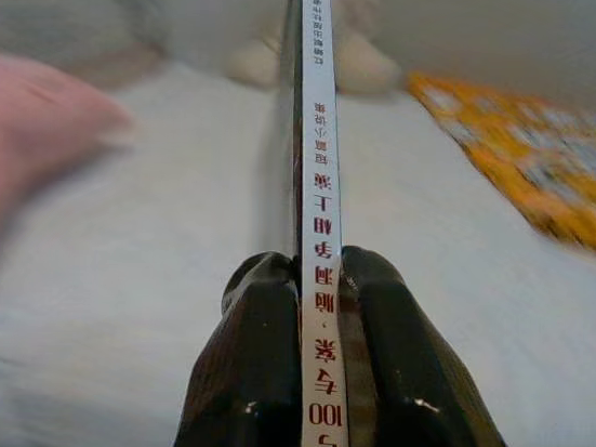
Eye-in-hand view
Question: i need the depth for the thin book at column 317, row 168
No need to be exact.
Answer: About 10cm.

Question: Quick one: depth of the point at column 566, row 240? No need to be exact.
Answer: Roughly 59cm.

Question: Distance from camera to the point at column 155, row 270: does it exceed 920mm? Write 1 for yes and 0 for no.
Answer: 0

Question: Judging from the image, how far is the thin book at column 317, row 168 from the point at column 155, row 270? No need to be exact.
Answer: Straight line: 35cm.

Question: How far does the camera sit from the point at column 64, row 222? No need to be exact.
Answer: That's 47cm.

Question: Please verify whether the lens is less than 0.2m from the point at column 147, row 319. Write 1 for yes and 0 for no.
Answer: 0

